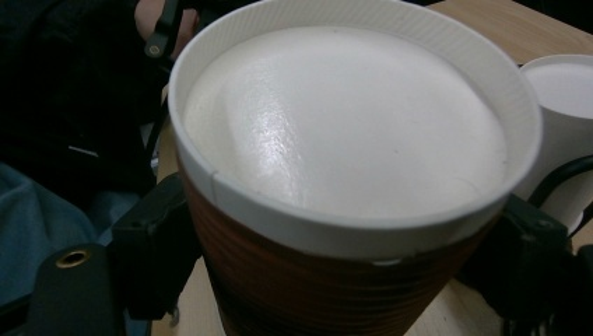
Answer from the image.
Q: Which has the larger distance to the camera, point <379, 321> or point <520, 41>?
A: point <520, 41>
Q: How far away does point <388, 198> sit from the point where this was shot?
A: 62 millimeters
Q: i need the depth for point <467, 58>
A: 82 millimeters
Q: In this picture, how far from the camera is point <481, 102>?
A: 77 millimeters
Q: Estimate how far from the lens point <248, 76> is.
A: 80 millimeters
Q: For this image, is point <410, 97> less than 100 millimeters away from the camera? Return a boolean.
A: true
